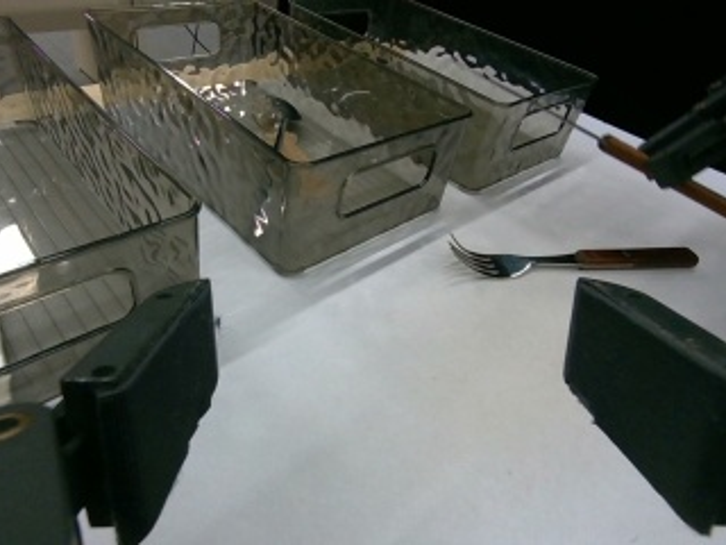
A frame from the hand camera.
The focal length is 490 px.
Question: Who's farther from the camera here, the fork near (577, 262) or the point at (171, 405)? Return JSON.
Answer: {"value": "fork near (577, 262)"}

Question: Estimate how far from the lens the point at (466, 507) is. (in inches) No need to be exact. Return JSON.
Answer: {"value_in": 8}

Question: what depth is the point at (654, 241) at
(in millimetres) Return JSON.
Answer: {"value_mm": 393}

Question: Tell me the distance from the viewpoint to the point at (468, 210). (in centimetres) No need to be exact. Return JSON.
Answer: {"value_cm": 38}

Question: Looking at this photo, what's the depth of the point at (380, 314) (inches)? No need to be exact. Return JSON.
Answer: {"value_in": 11}

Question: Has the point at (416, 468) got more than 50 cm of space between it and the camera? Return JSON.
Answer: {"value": false}

